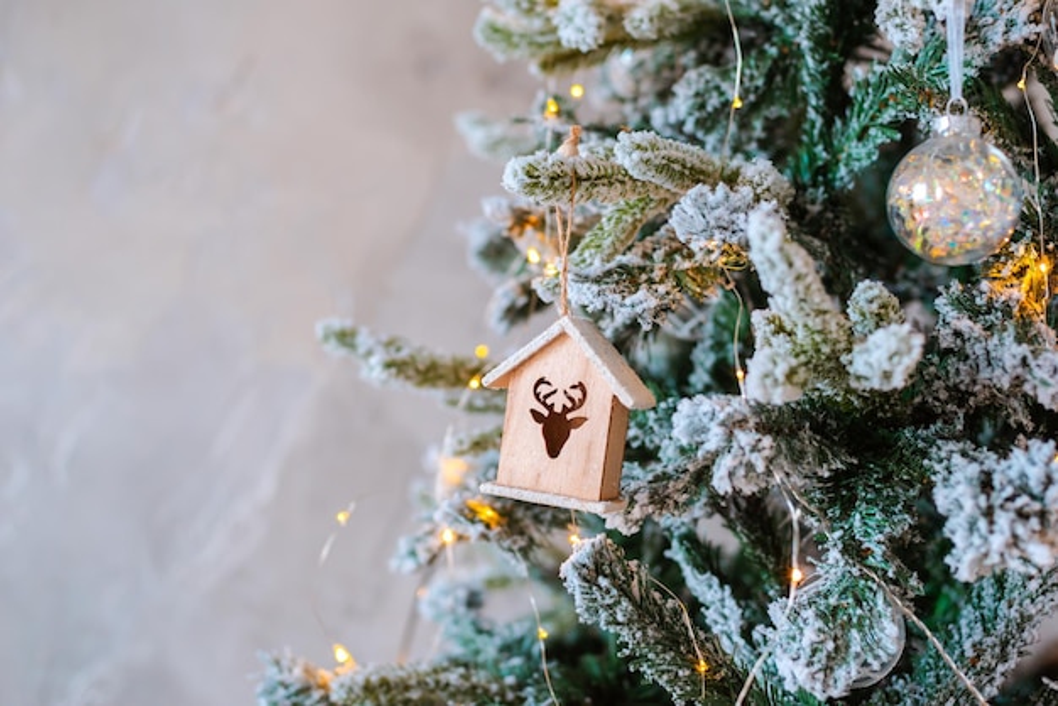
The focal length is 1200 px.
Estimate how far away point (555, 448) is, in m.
0.621
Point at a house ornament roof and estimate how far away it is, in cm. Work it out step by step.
Pixel: (592, 352)
Endpoints: (519, 350), (653, 394)
Size in pixels = sqrt((653 - 519)^2 + (394 - 350)^2) = 141 px
Actual size: about 7.0 cm
Depth = focal length * actual size / size in pixels = 1200 * 7.0 / 141 = 59.6 cm
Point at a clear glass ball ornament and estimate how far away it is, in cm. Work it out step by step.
Pixel: (954, 195)
Endpoints: (945, 264), (965, 115)
Size in pixels = sqrt((965 - 945)^2 + (264 - 115)^2) = 150 px
Actual size: about 6.9 cm
Depth = focal length * actual size / size in pixels = 1200 * 6.9 / 150 = 55.2 cm
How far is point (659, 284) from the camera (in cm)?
59.0
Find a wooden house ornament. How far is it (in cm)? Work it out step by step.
Pixel: (567, 419)
Endpoints: (556, 505), (577, 320)
Size in pixels = sqrt((577 - 556)^2 + (505 - 320)^2) = 186 px
Actual size: about 9.6 cm
Depth = focal length * actual size / size in pixels = 1200 * 9.6 / 186 = 61.9 cm
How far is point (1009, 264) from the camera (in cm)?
58.2
